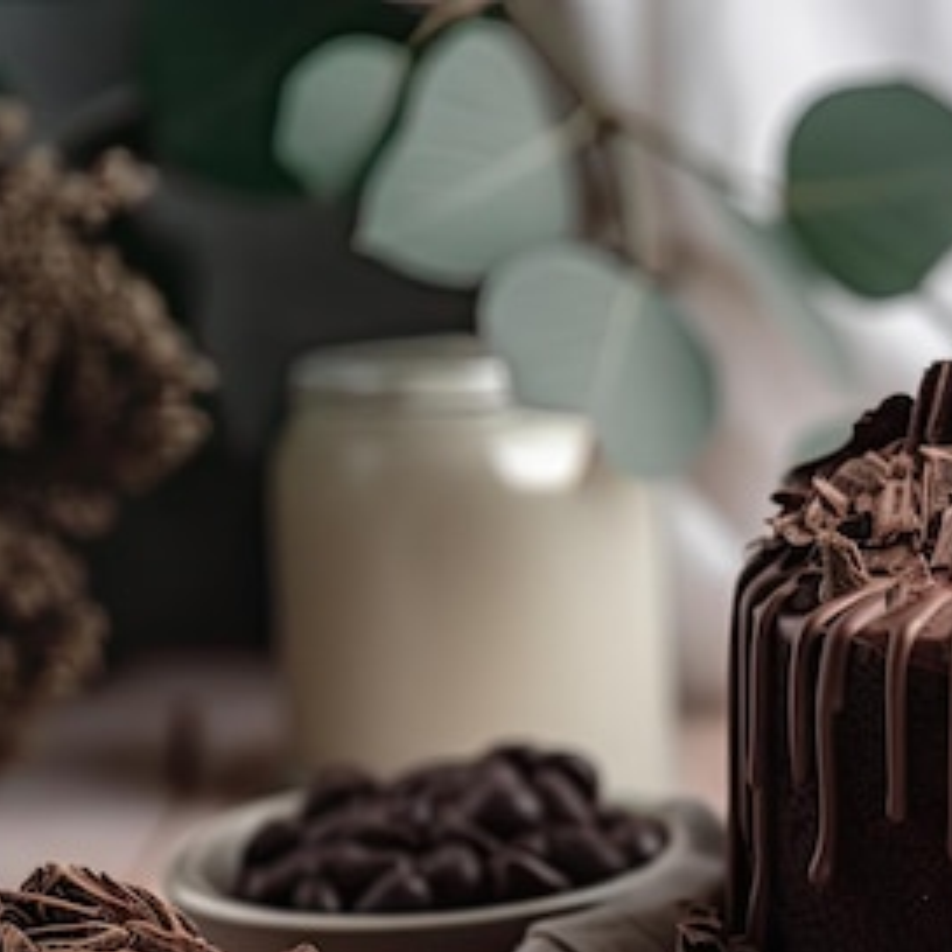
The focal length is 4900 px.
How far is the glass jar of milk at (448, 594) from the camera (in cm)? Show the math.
Edges: (459, 335), (459, 756)
Actual size ≈ 9.9 cm
Size in pixels = 756 − 335 = 421 px
Depth = focal length × actual size / size in pixels = 4900 × 9.9 / 421 = 115.2 cm
